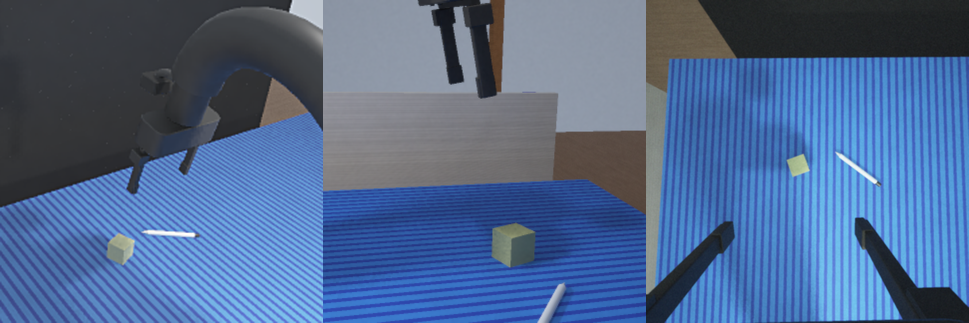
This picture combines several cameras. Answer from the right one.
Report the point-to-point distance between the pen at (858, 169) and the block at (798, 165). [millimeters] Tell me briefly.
About 135 millimetres apart.
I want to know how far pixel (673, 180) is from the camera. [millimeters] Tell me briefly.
About 353 millimetres.
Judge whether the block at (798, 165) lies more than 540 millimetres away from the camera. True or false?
False
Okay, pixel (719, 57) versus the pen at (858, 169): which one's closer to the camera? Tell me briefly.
The pen at (858, 169) is closer to the camera.
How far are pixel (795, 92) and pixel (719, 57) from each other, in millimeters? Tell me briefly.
Estimated: 1151 millimetres.
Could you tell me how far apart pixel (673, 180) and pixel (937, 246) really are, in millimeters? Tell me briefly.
Roughly 607 millimetres.
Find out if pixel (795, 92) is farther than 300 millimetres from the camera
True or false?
True
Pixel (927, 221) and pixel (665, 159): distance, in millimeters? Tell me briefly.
They're about 609 millimetres apart.
